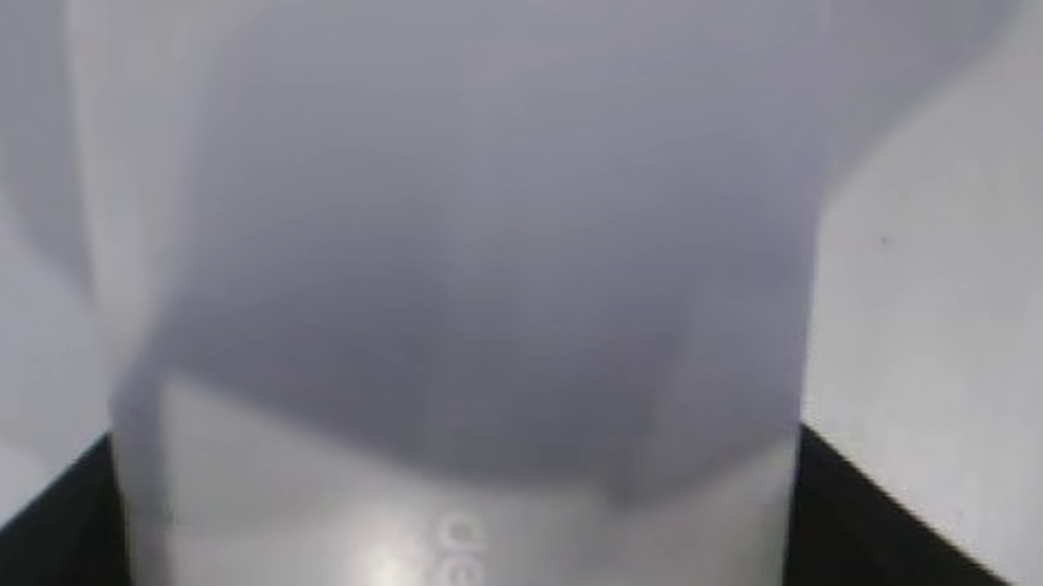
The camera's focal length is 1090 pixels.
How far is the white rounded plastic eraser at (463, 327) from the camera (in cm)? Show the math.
Physical span ≈ 5.9 cm
Edges: (105, 327), (805, 327)
Span in pixels = 805 - 105 = 700 px
Depth = focal length * physical span / span in pixels = 1090 * 5.9 / 700 = 9.2 cm
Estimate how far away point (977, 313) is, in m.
0.143
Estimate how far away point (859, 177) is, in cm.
13.4
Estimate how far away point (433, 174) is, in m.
0.088
